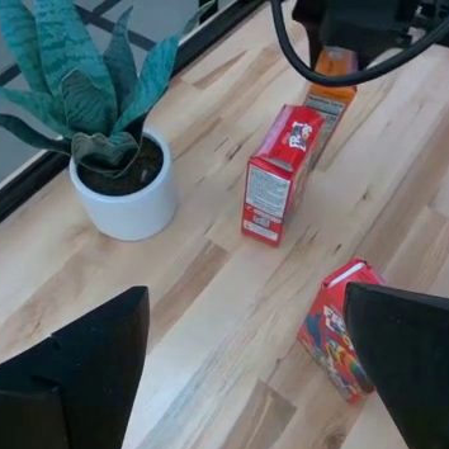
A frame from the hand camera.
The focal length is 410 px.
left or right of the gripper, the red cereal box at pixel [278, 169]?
Right.
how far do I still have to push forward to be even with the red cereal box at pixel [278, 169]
23.1 cm.
